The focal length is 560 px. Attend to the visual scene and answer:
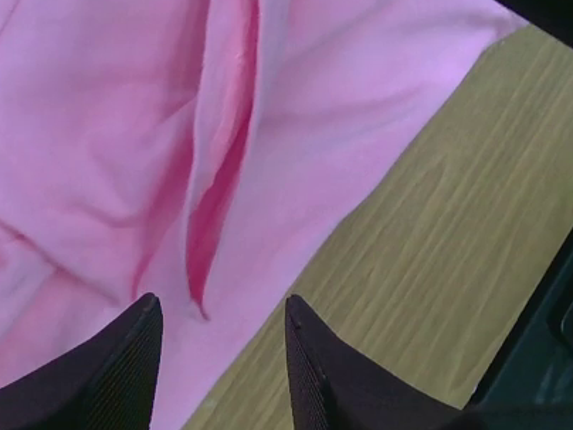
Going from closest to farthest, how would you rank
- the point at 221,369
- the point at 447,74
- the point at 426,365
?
the point at 221,369
the point at 447,74
the point at 426,365

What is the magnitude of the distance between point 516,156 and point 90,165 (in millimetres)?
231

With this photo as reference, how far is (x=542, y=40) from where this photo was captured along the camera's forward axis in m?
0.310

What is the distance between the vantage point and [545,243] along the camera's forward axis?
0.336m

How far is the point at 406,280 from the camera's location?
280mm

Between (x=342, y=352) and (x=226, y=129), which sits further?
(x=226, y=129)

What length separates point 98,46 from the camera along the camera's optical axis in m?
0.176

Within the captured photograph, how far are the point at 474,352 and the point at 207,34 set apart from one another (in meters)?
0.232

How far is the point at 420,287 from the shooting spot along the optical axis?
0.939 feet

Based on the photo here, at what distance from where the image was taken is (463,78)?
0.277m

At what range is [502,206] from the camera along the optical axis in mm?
311

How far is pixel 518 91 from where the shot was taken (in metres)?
0.305

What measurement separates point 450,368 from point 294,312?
0.208 meters

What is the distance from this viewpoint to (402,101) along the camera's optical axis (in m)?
0.257

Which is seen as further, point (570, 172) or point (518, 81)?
point (570, 172)

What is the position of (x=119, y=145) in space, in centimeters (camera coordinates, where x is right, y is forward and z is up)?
(-5.7, 18.7, 2.4)

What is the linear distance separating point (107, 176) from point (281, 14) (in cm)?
8.4

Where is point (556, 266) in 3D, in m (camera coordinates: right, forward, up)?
(0.163, 0.347, -0.031)

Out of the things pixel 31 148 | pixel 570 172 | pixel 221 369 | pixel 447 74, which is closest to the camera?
pixel 31 148

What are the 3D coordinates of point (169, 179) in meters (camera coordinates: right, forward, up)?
(-0.039, 0.182, 0.012)

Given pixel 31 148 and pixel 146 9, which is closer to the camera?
pixel 31 148

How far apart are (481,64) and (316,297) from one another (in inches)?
5.69

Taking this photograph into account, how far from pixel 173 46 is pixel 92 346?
0.412 ft
